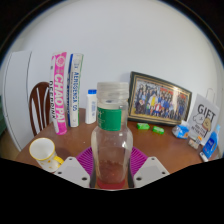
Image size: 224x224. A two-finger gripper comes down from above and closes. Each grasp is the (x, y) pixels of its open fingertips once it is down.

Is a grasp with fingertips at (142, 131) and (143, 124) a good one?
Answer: Yes

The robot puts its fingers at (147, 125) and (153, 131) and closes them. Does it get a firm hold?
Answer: No

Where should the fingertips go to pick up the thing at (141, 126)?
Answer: [[136, 123], [141, 131]]

